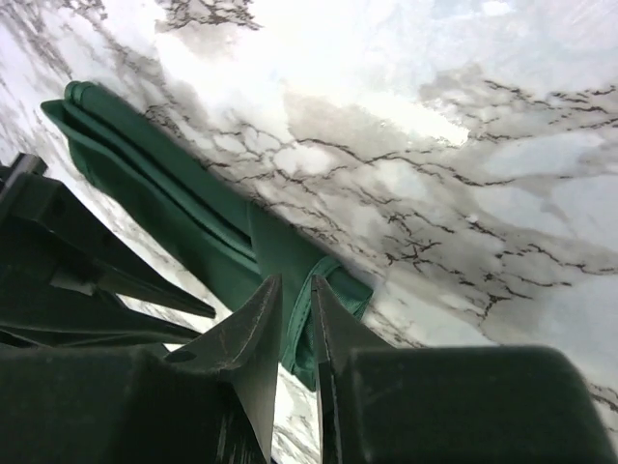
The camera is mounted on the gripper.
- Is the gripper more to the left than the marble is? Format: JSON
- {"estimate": true}
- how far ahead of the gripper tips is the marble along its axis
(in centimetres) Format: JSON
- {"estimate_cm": 2.1}
